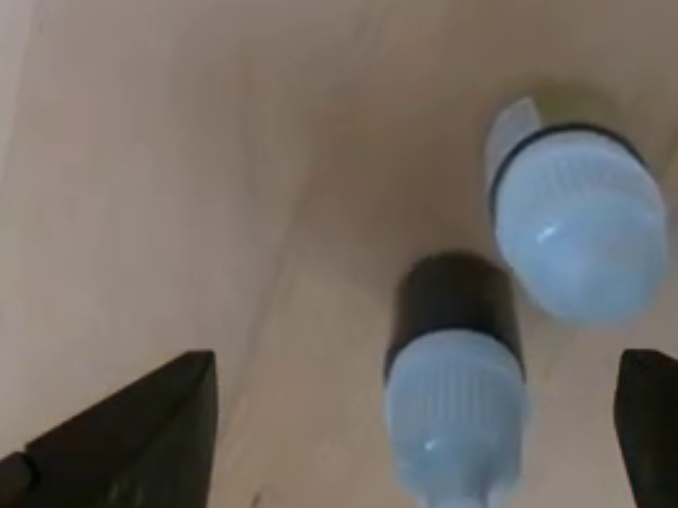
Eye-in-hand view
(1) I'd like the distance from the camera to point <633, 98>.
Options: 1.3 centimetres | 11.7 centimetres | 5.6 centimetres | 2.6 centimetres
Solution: 11.7 centimetres
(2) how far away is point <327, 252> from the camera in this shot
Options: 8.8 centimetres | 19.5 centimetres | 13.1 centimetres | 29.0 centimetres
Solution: 13.1 centimetres
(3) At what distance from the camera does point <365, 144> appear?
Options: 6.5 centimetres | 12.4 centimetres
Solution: 12.4 centimetres
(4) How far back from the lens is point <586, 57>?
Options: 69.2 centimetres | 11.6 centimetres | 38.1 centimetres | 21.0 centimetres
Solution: 11.6 centimetres
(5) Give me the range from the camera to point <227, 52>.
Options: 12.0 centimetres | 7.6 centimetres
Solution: 12.0 centimetres
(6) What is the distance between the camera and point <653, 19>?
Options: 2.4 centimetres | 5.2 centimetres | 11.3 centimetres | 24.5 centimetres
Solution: 11.3 centimetres
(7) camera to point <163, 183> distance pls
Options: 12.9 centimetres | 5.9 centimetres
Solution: 12.9 centimetres
